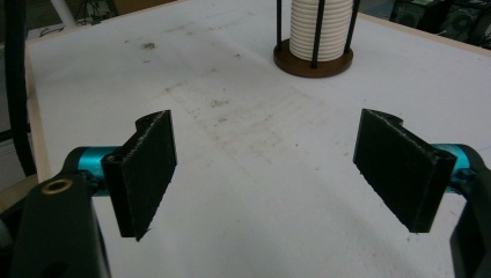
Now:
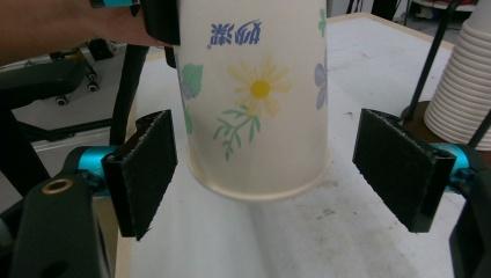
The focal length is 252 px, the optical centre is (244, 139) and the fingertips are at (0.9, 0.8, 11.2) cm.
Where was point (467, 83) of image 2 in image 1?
[303, 11]
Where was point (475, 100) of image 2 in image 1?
[309, 22]
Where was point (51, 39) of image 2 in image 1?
out of view
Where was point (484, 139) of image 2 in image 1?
[321, 52]
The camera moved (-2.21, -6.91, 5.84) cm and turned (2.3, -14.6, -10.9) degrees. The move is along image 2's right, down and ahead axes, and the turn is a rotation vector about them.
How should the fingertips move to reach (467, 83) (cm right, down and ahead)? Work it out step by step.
Match in image 1: (303, 11)
Lens distortion: small
Corrected for the turn = (303, 11) rotated by (-2.3, 14.6, 10.9) degrees = (400, 31)
Shift in x = 400 - 467 = -67 px
Pixels from centre = 400 - 244 = 156 px
Depth = (focal length * move right - pixels from centre * move ahead) / shift = (252 * (-2.21) - 156 * 5.84) / (-67) = (-556.92 - 911.04) / (-67) = -1467.96 / (-67) = 21.9 cm
Right of the camera: about 19.6 cm
Down from the camera: about -4.9 cm
From the fingertips = (right, down, depth) - fingertips = (19.6, -4.9, 21.9) - (0.9, 0.8, 11.2) = (18.7, -5.7, 10.7) cm
Between the fingers? no
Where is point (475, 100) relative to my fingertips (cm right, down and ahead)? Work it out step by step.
Match in image 1: (309, 22)
Lens distortion: small
Corrected for the turn = (309, 22) rotated by (-2.3, 14.6, 10.9) degrees = (405, 43)
Shift in x = 405 - 475 = -70 px
Pixels from centre = 405 - 244 = 161 px
Depth = (focal length * move right - pixels from centre * move ahead) / shift = (252 * (-2.21) - 161 * 5.84) / (-70) = (-556.92 - 940.24) / (-70) = -1497.16 / (-70) = 21.4 cm
Right of the camera: about 19.8 cm
Down from the camera: about -3.4 cm
From the fingertips = (right, down, depth) - fingertips = (19.8, -3.4, 21.4) - (0.9, 0.8, 11.2) = (18.9, -4.2, 10.2) cm
Between the fingers? no
